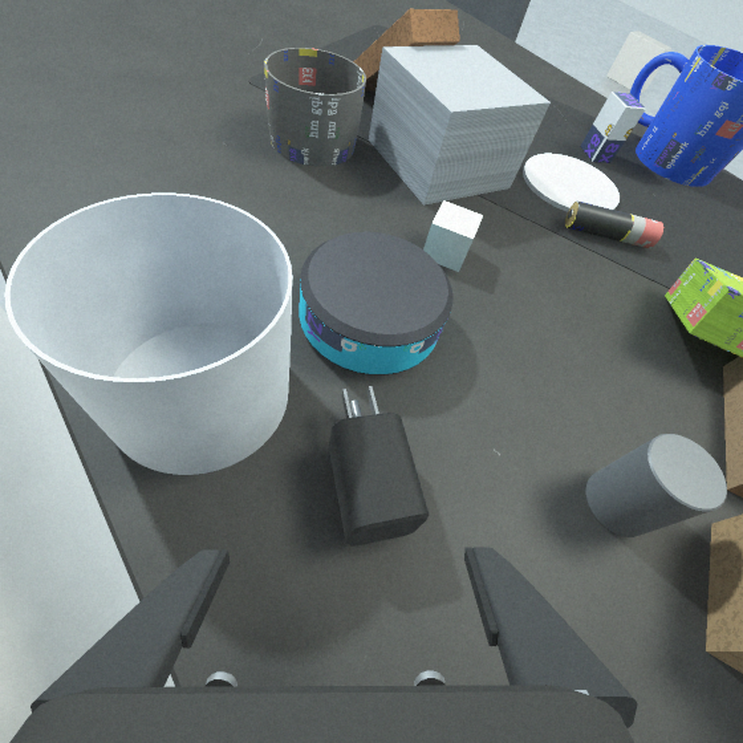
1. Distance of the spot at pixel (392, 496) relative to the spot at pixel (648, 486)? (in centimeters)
10.9 cm
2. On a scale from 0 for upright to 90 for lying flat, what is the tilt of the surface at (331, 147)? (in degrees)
4 degrees
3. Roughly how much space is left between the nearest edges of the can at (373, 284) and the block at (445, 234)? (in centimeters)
3.0 cm
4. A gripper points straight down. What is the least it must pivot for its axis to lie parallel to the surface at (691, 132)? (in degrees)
4 degrees
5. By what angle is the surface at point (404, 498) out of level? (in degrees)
0 degrees
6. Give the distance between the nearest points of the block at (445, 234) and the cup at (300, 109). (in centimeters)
10.2 cm
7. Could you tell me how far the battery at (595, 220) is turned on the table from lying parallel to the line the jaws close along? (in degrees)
10 degrees
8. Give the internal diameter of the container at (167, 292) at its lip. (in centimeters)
8.7 cm
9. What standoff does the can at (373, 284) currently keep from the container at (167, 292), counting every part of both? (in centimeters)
1.8 cm
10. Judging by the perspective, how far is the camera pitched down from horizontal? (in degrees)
55 degrees
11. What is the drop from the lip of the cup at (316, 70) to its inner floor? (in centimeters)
4.7 cm
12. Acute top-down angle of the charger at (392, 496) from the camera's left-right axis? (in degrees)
77 degrees
